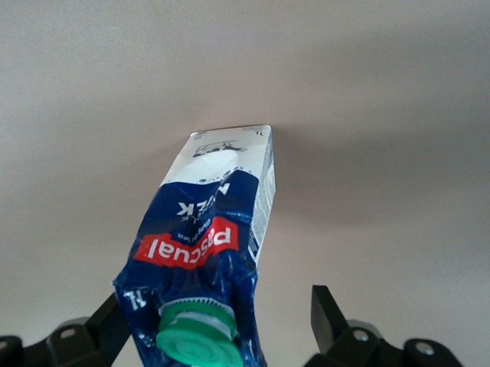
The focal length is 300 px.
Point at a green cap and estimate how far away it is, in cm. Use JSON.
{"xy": [197, 330], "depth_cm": 10.4}
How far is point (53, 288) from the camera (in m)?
0.41
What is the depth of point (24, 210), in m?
0.34
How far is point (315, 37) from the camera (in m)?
0.23
